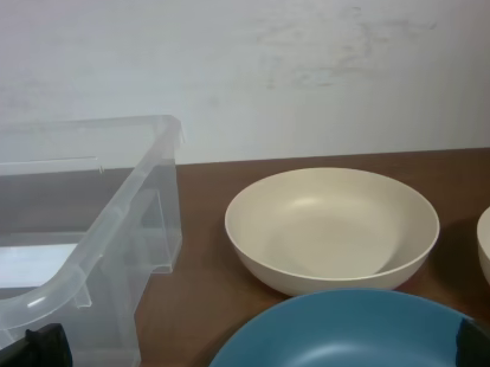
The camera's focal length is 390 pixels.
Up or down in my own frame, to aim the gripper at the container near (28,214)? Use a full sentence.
In gripper coordinates, pointing straight at the container near (28,214) requires the gripper to move down.
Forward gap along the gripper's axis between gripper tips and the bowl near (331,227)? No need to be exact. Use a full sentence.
The forward offset of the bowl near (331,227) from the gripper's fingertips along the approach axis is 311 millimetres.
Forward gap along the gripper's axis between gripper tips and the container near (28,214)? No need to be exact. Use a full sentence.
The forward offset of the container near (28,214) from the gripper's fingertips along the approach axis is 329 millimetres.
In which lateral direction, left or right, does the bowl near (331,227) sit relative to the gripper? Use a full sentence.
Compared with the jaws, the bowl near (331,227) is off to the right.
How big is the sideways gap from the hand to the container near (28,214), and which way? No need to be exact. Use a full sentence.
To be in line with the container near (28,214), the fingertips should slide 266 millimetres to the left.
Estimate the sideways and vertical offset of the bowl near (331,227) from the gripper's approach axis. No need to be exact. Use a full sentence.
Aligning the claw with the bowl near (331,227) in gripper coordinates takes 86 millimetres to the right and 133 millimetres down.
